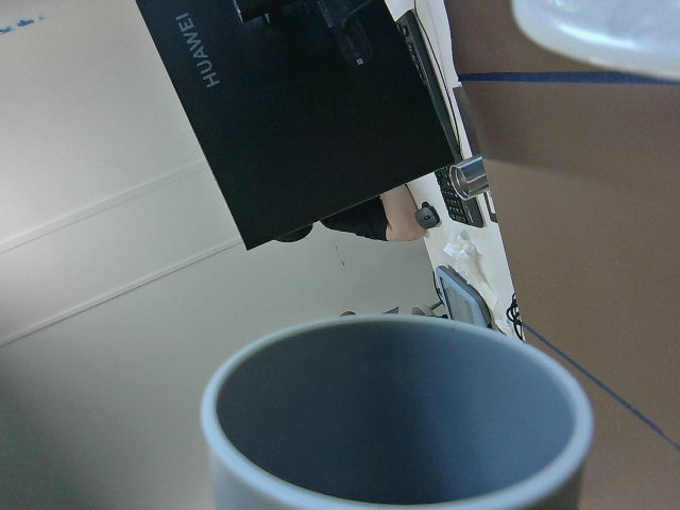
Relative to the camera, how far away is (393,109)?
0.682m

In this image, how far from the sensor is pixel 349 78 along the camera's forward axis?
2.209ft

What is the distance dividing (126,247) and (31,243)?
421 millimetres

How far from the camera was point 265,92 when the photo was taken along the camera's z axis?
2.140 ft

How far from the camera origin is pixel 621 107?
40.8 centimetres

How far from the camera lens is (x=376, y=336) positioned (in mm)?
152

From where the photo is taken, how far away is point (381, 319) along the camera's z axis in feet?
0.497

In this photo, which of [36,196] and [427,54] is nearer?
[427,54]

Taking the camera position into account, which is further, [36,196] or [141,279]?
[141,279]

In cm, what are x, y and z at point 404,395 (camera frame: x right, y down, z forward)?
(2.0, 4.5, 15.4)

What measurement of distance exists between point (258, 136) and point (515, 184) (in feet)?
1.110

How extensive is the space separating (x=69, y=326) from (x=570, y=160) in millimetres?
2584

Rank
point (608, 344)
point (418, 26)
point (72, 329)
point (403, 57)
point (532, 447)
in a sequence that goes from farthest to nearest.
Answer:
point (72, 329)
point (418, 26)
point (403, 57)
point (608, 344)
point (532, 447)

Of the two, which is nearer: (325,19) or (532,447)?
(532,447)

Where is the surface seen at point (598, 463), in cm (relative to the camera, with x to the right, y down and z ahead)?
(39.0, 32.0, 74.3)

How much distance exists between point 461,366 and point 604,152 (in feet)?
1.271

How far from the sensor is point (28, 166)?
7.284 ft

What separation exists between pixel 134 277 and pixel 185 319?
341mm

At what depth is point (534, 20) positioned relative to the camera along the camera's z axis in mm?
463

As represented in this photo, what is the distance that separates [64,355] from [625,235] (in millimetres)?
2700

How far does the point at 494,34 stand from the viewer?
53.2 centimetres

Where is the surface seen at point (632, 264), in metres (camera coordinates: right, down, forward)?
(0.284, 0.010, 0.479)

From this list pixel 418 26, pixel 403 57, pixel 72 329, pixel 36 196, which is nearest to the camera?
pixel 403 57
